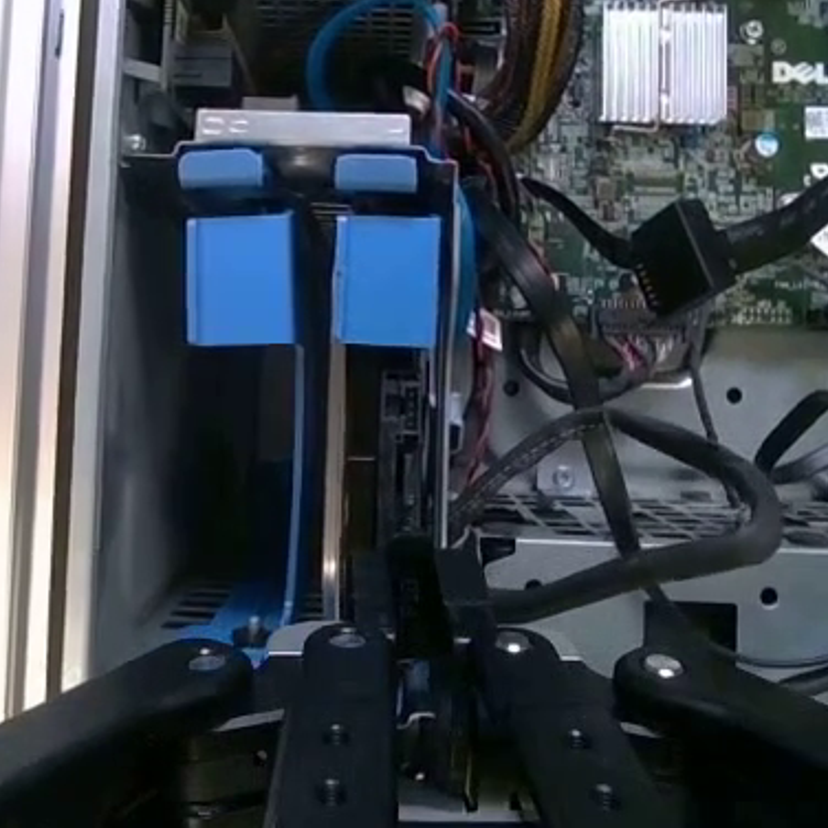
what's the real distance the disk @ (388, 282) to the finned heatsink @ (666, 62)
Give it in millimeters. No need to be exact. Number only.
185

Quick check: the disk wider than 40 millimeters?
Nope

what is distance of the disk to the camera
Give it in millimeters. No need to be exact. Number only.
174

